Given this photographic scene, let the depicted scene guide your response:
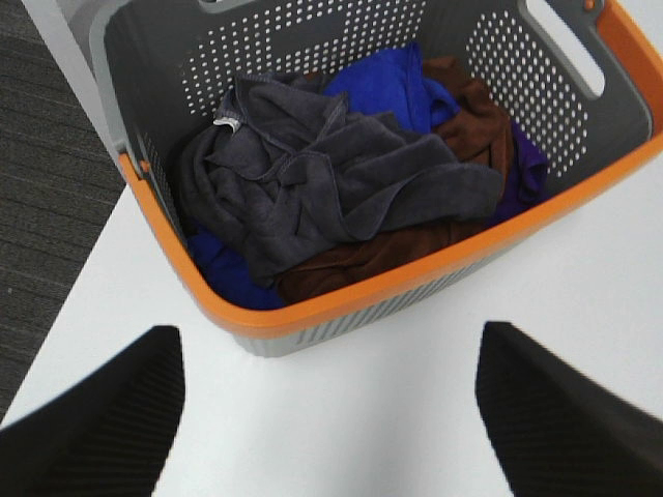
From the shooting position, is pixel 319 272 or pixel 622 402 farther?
pixel 319 272

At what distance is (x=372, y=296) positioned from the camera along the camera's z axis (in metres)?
0.295

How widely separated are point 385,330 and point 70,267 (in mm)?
972

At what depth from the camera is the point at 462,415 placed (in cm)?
45.7

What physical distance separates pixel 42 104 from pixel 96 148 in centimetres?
20.8

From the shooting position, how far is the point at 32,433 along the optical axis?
2.92 inches

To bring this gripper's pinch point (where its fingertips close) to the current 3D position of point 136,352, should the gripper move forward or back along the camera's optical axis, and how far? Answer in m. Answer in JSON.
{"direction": "back", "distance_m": 0.020}

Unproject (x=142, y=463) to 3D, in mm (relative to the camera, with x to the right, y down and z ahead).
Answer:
(-35, 44, 97)

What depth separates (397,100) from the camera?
49.6cm

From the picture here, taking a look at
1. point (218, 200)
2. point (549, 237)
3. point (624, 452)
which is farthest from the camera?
point (549, 237)

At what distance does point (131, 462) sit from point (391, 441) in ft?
1.275

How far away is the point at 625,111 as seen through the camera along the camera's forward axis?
407 millimetres

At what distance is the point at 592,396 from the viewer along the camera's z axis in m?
0.086

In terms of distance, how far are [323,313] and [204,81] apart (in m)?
0.275

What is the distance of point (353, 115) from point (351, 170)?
54mm

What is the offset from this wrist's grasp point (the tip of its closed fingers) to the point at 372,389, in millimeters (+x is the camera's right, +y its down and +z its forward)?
(38, 115, 337)

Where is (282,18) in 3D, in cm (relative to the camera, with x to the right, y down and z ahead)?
(-4.1, -18.2, 45.0)

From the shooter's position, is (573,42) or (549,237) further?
(573,42)

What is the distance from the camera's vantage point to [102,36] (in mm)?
346

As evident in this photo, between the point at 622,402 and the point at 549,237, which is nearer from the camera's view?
the point at 622,402

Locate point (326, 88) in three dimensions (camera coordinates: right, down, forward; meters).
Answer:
(-0.003, -0.137, 0.511)

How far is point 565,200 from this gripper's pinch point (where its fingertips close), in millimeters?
254

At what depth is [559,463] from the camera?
85mm

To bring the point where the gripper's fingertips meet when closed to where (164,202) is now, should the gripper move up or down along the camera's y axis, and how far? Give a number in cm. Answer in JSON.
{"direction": "up", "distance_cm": 4.8}

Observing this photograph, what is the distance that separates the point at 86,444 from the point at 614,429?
0.252 ft

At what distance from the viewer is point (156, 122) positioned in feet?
1.496

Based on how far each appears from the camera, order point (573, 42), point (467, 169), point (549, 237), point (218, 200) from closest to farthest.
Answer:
point (467, 169)
point (218, 200)
point (549, 237)
point (573, 42)
